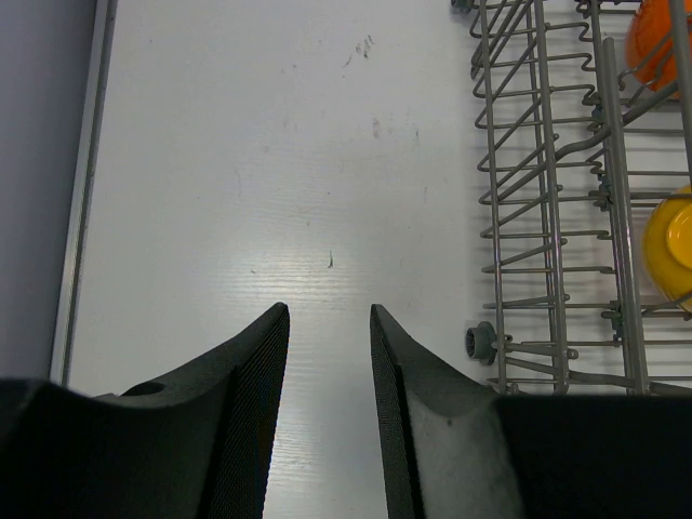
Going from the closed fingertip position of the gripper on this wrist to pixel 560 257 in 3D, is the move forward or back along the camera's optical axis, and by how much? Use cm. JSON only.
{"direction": "forward", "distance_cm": 7.6}

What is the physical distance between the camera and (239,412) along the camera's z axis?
85 millimetres

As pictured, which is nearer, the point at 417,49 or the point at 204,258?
the point at 204,258

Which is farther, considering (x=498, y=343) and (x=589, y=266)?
(x=589, y=266)

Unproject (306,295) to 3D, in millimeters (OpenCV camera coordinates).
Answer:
(-34, 30, 376)

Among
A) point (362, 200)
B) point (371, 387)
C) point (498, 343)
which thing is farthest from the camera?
point (362, 200)

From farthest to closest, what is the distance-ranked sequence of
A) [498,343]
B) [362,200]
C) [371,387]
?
[362,200], [371,387], [498,343]

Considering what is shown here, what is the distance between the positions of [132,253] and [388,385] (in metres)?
0.350

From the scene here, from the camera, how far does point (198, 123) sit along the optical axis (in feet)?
1.315

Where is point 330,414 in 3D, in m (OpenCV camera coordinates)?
(-0.012, 0.130, 0.360)

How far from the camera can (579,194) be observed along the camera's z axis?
39.3 centimetres

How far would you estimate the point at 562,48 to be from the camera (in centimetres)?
41.3

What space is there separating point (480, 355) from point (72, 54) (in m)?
0.471

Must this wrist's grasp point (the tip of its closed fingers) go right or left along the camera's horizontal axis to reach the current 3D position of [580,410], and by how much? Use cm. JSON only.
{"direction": "right", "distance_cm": 2.4}

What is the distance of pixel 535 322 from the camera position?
376 mm

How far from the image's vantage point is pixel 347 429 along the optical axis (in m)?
0.358

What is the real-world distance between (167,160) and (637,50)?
426 mm

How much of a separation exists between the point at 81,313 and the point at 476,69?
1.417 feet

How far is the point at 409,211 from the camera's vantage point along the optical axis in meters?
0.391

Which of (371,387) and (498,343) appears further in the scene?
(371,387)

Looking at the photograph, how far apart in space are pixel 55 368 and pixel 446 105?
0.429m

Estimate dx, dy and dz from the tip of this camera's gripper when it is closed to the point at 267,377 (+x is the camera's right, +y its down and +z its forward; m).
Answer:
(-0.014, 0.013, -0.038)

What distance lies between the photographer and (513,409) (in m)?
0.033

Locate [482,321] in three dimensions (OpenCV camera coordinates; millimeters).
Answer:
(118, 51, 361)

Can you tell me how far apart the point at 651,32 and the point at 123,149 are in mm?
465

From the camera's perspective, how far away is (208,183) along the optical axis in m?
0.392

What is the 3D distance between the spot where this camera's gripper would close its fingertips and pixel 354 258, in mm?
235
